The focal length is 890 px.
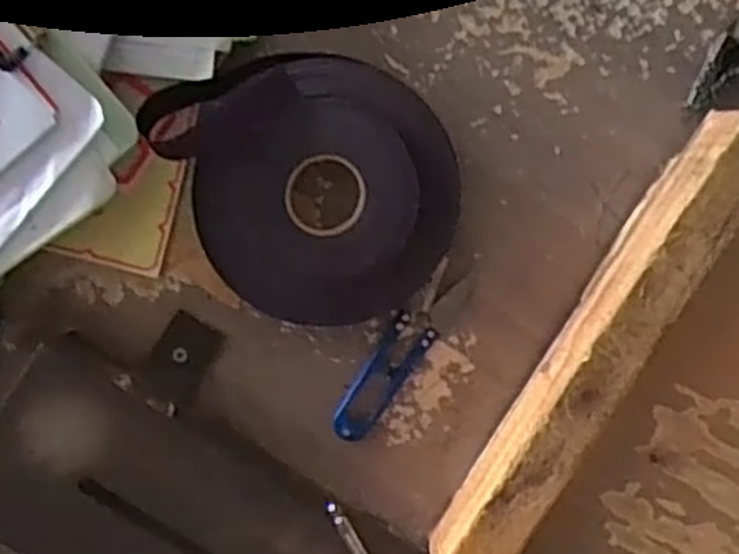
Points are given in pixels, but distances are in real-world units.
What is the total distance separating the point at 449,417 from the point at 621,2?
0.25 metres

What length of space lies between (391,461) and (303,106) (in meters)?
0.20

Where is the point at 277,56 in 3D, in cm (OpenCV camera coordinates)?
(-4.9, -11.7, 47.2)

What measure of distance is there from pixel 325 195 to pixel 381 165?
38mm

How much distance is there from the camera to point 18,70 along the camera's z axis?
0.44m

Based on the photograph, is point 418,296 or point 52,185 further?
point 418,296

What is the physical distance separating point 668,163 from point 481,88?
108 millimetres

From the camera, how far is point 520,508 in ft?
1.48

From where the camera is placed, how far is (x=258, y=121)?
45.7 centimetres

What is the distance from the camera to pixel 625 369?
0.44m

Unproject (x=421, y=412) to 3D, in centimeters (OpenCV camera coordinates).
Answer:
(3.0, 7.7, 50.2)

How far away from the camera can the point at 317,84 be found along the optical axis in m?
0.46

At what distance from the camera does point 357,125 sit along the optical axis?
1.516 ft

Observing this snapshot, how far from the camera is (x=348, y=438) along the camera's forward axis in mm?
494

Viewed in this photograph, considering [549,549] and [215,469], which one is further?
[549,549]

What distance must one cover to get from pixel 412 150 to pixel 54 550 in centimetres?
28.2

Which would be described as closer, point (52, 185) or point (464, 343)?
point (52, 185)

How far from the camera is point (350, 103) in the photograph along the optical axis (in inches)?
18.12

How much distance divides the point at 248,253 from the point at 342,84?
10.1 centimetres

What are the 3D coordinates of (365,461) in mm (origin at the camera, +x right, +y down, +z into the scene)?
(-2, 105, 507)

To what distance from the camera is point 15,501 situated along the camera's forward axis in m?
0.46
